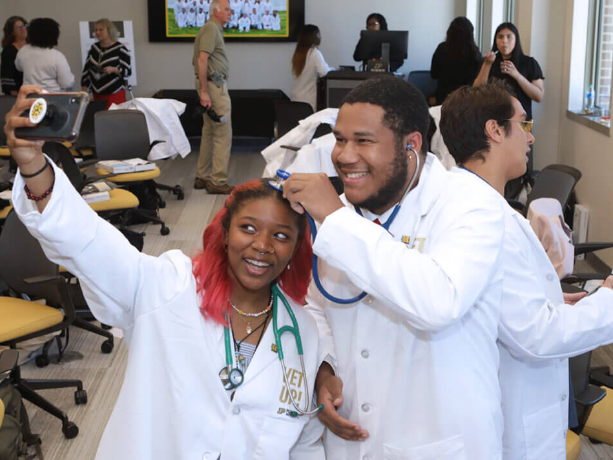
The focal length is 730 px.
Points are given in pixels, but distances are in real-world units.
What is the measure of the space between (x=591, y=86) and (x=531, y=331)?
18.3 feet

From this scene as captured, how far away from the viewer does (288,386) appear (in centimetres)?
157

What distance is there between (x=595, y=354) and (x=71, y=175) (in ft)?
12.2

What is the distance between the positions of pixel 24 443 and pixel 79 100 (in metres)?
2.25

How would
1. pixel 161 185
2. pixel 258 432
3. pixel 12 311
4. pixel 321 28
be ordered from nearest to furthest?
1. pixel 258 432
2. pixel 12 311
3. pixel 161 185
4. pixel 321 28

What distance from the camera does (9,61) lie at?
29.1 ft

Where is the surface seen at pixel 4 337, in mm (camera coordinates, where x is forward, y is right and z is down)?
(3174, -1306, 465)

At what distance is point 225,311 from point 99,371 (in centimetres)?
255

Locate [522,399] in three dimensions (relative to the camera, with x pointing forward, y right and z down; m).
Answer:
(1.66, 0.49, 0.38)

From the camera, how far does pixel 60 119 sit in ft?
4.03

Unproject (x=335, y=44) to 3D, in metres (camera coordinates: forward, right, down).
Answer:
(11.18, 0.44, -2.83)

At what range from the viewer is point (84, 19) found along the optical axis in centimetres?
1101

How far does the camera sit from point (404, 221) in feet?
5.06

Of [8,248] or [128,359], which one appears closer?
[128,359]

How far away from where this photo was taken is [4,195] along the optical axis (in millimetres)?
5378

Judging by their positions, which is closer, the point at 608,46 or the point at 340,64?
the point at 608,46

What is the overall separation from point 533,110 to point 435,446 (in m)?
6.09

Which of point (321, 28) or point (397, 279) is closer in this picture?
point (397, 279)

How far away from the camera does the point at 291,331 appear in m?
1.61

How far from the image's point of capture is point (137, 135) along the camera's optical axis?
6.56 m

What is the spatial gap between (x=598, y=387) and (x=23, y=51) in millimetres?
7243

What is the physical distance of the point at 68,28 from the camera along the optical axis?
36.2 feet

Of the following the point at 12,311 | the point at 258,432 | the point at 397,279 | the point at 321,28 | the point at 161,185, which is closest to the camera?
the point at 397,279
